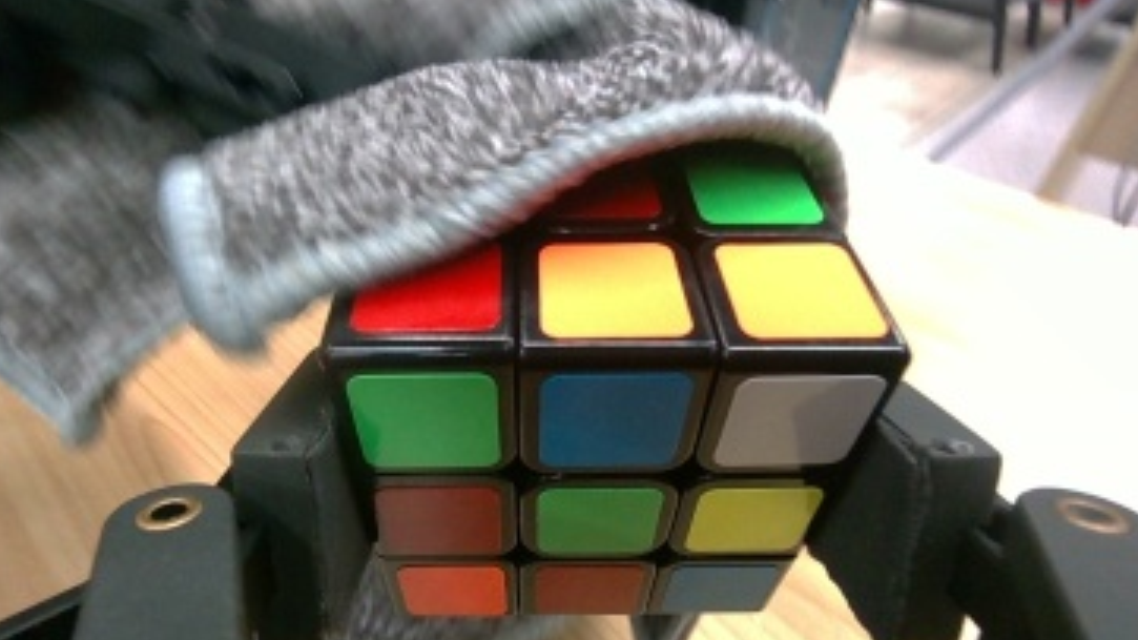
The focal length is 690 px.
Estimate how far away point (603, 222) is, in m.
0.08
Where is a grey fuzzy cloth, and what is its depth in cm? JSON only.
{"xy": [121, 231], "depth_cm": 11.6}
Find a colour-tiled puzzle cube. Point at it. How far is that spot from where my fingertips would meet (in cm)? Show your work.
Where the fingertips would meet: at (578, 377), depth ~ 11.2 cm
Colour-tiled puzzle cube: at (613, 383), depth ~ 6.7 cm
Forward = object depth - fingertip depth = 6.7 - 11.2 = -4.5 cm
Right of the fingertips ~ 0.0 cm
Down from the fingertips ~ -0.2 cm
Total distance = sqrt(forward**2 + right**2 + down**2) = sqrt((-4.5)**2 + 0.0**2 + (-0.2)**2) = 4.5 cm
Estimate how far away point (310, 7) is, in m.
0.12
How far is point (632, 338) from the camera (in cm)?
6.5
